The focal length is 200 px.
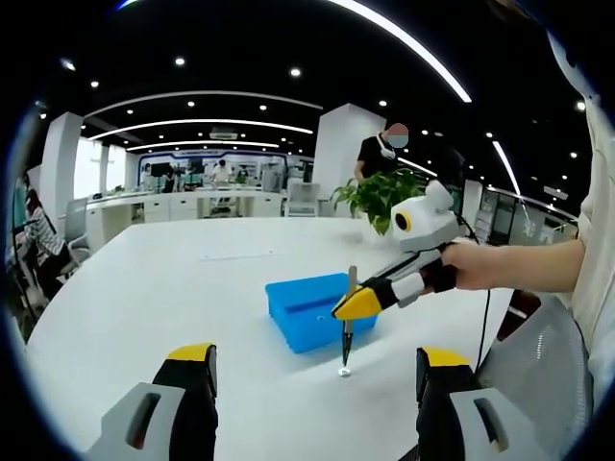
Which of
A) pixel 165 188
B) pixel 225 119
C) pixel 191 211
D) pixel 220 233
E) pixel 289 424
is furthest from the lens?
pixel 165 188

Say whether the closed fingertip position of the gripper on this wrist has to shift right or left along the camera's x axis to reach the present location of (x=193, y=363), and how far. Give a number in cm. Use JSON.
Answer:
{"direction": "left", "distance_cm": 6.2}

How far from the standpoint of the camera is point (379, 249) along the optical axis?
0.778m

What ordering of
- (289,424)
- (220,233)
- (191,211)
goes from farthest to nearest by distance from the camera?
(191,211), (220,233), (289,424)

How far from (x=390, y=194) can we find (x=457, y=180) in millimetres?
1439

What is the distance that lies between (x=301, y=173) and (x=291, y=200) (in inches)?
91.98

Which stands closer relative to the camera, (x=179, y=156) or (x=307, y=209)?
(x=307, y=209)

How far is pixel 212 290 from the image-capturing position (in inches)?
14.46

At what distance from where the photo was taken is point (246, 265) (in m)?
0.502

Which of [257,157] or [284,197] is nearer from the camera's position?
[284,197]

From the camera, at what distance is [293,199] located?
9.694 feet

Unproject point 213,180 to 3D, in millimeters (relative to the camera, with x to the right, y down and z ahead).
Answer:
(-2627, -1764, 4365)

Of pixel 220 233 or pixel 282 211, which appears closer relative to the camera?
pixel 220 233

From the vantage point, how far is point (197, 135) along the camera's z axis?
3910mm

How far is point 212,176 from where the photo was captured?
4343 mm

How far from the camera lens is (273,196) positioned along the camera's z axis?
267.0 centimetres

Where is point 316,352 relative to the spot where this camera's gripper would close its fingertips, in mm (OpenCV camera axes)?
(-7, 85, 144)

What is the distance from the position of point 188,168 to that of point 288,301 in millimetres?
5339

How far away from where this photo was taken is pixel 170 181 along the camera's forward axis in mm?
3821

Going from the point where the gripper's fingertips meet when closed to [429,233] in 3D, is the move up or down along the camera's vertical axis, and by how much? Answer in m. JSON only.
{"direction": "up", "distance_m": 0.077}

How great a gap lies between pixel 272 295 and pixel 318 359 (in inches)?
5.17

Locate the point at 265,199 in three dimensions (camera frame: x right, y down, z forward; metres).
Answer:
(-0.725, -0.700, 2.642)

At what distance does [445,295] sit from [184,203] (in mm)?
2681

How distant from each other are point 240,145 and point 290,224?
4607mm

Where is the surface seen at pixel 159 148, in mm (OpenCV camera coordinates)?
(-4202, -2706, 3606)

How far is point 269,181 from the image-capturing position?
10.507 ft

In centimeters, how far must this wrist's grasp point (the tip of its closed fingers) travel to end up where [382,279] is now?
12.3
